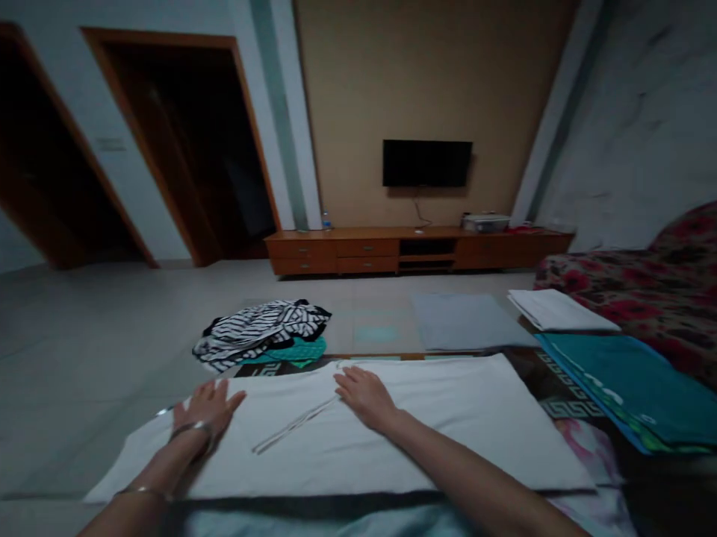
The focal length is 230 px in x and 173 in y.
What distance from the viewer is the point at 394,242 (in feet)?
6.281

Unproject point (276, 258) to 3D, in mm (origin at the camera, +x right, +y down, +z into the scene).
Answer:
(-666, -107, 2031)

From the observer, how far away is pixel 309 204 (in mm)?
2142

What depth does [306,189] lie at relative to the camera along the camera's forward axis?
2071 millimetres

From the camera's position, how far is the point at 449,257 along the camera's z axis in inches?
75.19

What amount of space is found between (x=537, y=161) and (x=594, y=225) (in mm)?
888

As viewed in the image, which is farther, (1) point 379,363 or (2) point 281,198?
(2) point 281,198

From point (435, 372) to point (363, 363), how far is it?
16.5 cm

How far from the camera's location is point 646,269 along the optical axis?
961 millimetres

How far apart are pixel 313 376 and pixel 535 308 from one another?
2.326 ft

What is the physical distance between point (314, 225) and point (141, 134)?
1.363 m

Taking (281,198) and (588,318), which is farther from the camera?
(281,198)

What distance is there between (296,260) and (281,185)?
83.2cm

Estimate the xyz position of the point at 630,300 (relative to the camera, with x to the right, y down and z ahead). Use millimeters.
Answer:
(1072, 167, 786)

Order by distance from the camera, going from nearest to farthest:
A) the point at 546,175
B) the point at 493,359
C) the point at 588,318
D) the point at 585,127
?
the point at 493,359 < the point at 588,318 < the point at 585,127 < the point at 546,175

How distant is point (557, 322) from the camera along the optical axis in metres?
0.604

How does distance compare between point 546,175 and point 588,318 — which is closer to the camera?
point 588,318

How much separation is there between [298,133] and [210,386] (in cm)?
214.3

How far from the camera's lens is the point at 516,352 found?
782 mm

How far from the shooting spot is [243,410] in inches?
17.40

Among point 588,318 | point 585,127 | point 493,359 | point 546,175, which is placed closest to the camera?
point 493,359

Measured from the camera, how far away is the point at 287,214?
219.0cm

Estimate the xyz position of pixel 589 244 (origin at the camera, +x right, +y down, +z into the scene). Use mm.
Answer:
(1811, -257, 1629)
